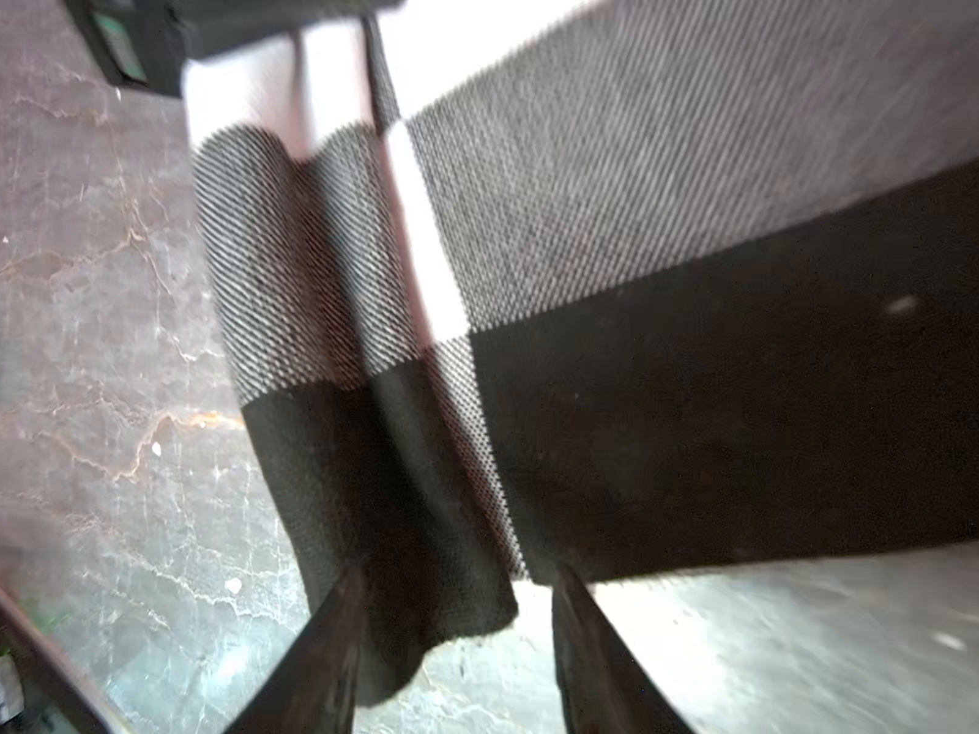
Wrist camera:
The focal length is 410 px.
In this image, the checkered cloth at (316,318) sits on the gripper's left.
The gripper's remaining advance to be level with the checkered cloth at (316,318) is 0.063 metres.
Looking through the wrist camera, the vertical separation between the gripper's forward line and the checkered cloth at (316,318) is 0.040 metres up.
